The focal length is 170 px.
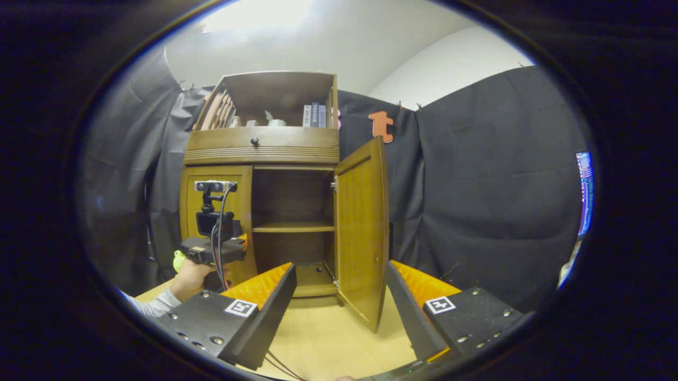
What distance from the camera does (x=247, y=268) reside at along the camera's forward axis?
0.439m

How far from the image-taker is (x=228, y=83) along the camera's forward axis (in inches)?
22.12

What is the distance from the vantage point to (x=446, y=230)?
2.935ft

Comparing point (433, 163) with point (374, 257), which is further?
point (433, 163)

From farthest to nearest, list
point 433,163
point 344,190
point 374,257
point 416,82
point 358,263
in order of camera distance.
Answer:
point 416,82 → point 433,163 → point 344,190 → point 358,263 → point 374,257

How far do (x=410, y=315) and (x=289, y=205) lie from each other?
2.708ft

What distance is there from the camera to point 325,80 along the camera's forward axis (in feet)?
2.286

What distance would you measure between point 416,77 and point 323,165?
1880mm

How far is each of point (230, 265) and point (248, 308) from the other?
50.7 cm

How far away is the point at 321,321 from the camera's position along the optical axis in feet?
1.346

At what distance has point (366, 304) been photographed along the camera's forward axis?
0.314 meters

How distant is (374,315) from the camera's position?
27.4cm

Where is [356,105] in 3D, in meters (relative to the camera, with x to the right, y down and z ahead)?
(0.125, -0.749, 1.097)

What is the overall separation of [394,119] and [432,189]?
2.259 ft

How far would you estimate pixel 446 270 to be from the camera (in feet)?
2.708

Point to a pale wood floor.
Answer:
(328, 338)

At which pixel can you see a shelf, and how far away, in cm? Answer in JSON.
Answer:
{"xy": [293, 227], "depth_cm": 54.1}

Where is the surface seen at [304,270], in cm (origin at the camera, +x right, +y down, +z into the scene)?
(-17.7, 43.3, 76.6)

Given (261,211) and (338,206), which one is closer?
(338,206)

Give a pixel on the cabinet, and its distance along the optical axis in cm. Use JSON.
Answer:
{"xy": [275, 211], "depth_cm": 81.4}
